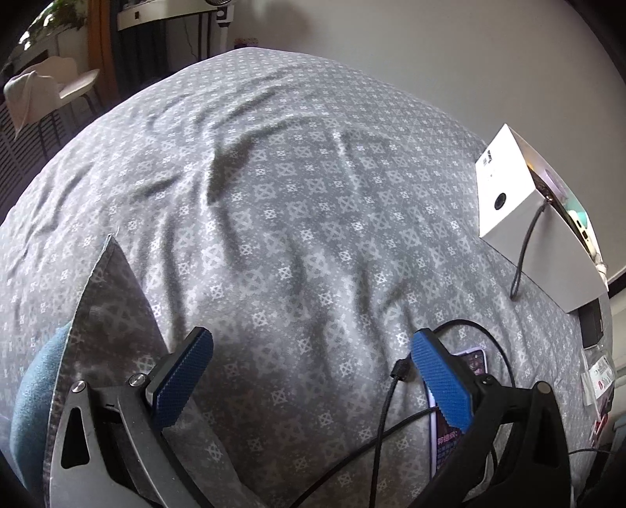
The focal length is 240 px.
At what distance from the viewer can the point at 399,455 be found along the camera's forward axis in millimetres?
126

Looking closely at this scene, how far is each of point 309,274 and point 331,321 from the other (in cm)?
4.0

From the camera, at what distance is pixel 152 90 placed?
30.7 centimetres

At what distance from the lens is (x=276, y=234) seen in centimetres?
19.5

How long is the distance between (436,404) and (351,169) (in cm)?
24.5

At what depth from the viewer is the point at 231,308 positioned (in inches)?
6.32

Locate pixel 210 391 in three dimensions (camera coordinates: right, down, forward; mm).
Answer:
(-65, 88, 131)

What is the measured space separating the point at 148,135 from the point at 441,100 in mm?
1087

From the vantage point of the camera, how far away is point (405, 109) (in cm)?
36.4

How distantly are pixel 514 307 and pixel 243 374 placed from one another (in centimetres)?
30.6

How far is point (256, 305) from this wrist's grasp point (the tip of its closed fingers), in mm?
51

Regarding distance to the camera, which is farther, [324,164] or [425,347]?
[324,164]

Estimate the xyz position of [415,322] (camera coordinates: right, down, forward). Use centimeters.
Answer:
(8.7, 5.3, 18.0)

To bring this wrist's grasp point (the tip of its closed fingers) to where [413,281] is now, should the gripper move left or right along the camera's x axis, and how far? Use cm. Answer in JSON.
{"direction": "right", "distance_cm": 9.2}

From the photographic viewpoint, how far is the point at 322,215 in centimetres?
21.4

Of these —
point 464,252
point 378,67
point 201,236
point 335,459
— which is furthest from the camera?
point 378,67

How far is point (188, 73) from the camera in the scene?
0.348 metres

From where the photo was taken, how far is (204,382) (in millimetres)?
134

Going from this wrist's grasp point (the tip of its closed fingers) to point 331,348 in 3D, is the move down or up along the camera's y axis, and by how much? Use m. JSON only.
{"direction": "down", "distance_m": 0.029}

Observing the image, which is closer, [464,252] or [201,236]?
[201,236]

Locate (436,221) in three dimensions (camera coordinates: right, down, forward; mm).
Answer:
(142, -41, 243)

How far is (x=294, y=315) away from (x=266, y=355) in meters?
0.035

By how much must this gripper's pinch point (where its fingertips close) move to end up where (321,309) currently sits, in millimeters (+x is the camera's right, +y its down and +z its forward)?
(9, 3, 42)

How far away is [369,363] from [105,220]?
26.0 cm

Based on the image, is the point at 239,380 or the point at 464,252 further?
the point at 464,252

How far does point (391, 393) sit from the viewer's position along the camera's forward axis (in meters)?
0.143

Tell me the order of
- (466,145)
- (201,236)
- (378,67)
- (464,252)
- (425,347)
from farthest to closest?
(378,67) > (466,145) > (464,252) > (201,236) > (425,347)
